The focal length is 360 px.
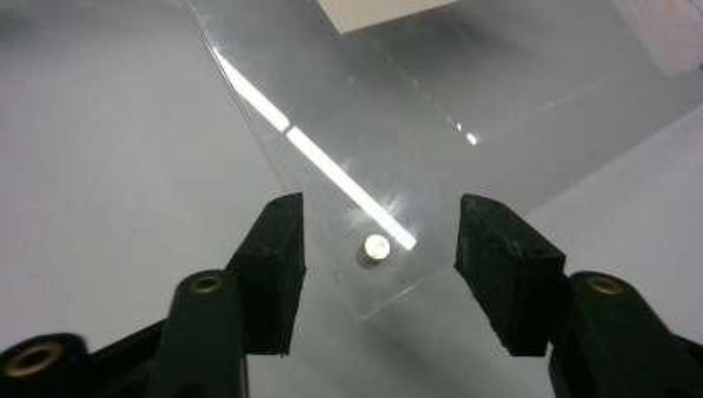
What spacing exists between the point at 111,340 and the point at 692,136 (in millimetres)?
271

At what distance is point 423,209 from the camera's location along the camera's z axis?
0.159 meters

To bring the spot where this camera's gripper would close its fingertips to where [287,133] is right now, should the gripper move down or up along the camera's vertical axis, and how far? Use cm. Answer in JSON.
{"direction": "up", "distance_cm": 4.1}

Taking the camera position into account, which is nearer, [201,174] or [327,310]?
[327,310]

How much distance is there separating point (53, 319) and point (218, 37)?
0.188 metres

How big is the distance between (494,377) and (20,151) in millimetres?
255

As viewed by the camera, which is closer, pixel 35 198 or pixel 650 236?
pixel 650 236

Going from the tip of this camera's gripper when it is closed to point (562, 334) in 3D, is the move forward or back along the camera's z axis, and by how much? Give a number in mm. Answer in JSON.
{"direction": "back", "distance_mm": 46}

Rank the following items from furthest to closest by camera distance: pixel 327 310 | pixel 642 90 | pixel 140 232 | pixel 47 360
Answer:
pixel 642 90
pixel 140 232
pixel 327 310
pixel 47 360

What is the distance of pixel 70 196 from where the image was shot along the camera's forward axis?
17.6 centimetres

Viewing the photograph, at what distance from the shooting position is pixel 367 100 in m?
0.199

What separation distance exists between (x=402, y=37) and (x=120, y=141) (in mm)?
177

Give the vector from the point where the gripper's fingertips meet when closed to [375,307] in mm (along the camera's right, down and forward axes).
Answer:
(1, 35, 25)

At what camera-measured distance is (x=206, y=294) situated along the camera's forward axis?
0.063 m

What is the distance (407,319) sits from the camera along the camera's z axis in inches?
5.29

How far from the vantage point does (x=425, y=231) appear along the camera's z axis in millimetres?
154

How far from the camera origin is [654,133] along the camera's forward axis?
17.4 centimetres

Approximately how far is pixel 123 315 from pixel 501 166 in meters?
0.174

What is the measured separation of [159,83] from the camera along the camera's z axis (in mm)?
219

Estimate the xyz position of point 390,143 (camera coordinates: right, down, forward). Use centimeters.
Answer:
(2.0, -2.8, 18.1)

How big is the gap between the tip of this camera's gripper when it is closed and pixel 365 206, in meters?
0.050

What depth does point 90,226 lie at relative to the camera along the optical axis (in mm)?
165

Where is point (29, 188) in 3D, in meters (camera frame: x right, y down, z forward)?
(-0.162, -0.005, 0.180)

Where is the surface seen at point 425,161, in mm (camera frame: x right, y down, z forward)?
(36, -18, 174)

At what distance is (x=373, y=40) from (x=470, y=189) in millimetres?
123

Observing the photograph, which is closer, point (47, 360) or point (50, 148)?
point (47, 360)

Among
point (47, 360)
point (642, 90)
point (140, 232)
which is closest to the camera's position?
point (47, 360)
